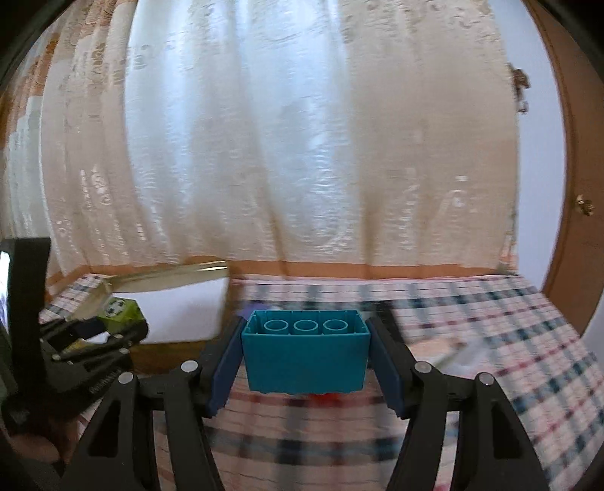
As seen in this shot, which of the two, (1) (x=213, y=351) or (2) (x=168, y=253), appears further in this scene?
(2) (x=168, y=253)

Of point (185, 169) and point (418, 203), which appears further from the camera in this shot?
point (185, 169)

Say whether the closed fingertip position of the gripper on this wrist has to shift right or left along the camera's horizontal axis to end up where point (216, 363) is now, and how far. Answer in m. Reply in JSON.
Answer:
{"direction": "left", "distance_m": 0.034}

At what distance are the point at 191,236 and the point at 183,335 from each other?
22.2 centimetres

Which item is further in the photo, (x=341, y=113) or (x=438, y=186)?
(x=438, y=186)

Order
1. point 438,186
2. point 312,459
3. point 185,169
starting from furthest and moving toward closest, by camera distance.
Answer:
1. point 185,169
2. point 438,186
3. point 312,459

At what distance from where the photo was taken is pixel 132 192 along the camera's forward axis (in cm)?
35.1

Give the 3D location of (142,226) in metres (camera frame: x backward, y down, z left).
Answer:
(-0.391, -0.069, 0.335)

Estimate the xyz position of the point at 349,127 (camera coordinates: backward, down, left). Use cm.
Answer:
(-29.0, -18.9, -6.4)

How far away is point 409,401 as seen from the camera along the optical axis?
2.37 inches

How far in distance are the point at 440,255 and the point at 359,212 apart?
17.6 cm

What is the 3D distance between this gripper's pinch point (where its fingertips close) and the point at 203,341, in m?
0.143

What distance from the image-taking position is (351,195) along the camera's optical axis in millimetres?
338

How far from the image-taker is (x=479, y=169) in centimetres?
28.2

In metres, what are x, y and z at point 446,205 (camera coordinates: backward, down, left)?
(-0.324, -0.090, -0.233)

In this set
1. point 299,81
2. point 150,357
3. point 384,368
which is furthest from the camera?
point 299,81

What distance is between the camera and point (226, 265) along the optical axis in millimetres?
385

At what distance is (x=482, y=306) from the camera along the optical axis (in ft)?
0.990

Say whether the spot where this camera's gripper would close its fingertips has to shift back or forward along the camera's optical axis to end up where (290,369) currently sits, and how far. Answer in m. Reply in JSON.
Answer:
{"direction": "back", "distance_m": 0.023}

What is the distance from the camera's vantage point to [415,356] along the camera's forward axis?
19.1cm

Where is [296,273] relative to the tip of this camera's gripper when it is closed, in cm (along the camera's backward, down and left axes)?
(-29.2, -1.2, 1.5)

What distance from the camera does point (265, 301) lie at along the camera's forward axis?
0.362 meters

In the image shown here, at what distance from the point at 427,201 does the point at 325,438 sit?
354 millimetres

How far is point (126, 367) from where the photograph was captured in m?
0.112

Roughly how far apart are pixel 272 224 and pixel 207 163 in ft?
0.511

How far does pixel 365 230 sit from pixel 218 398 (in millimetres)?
346

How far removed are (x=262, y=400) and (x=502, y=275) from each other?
518 mm
